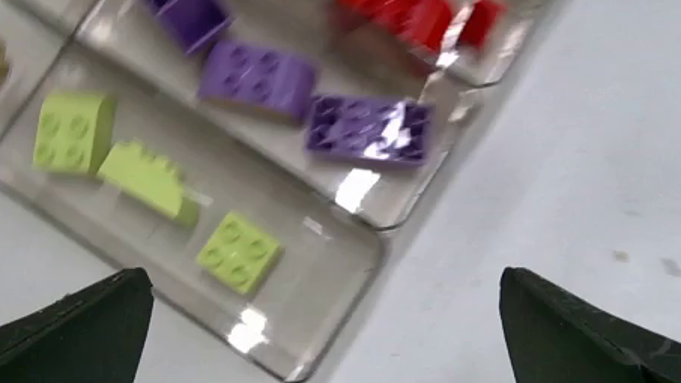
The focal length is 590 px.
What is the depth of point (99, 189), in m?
0.329
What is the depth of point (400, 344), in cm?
31.3
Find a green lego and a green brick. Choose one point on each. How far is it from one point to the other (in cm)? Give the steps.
Green lego: pixel (241, 253), depth: about 30.2 cm
Green brick: pixel (145, 174), depth: about 29.5 cm
Gap across the image: about 6.2 cm
Depth gap = 30.2 - 29.5 = 0.7 cm
Total distance = sqrt(gap across the image^2 + depth gap^2) = sqrt(6.2^2 + 0.7^2) = 6.2 cm
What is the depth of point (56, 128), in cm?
31.2
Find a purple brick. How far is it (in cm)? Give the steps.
Position in the image: (351, 126)
Opposite edges: (310, 125), (430, 135)
Span in the image = sqrt((430 - 310)^2 + (135 - 125)^2) = 120 px
True span: about 6.3 cm
Depth = focal length * true span / span in the image = 590 * 6.3 / 120 = 31.0 cm
